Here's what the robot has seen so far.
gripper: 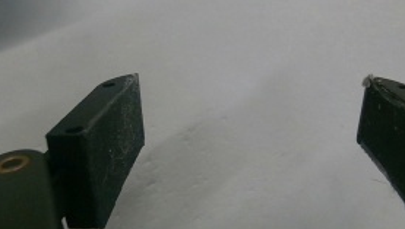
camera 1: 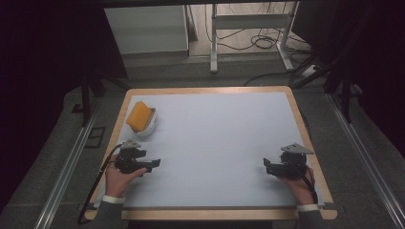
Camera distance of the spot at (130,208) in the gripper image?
12.3 centimetres.
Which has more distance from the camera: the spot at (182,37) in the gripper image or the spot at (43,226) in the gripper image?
The spot at (182,37) in the gripper image.
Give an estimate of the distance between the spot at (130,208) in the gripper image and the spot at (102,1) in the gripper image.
10.2 centimetres.
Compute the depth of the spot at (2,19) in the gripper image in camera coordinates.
15.1 centimetres.
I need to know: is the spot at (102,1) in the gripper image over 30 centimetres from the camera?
No.
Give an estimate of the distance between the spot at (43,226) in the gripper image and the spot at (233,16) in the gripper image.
13.5 centimetres.
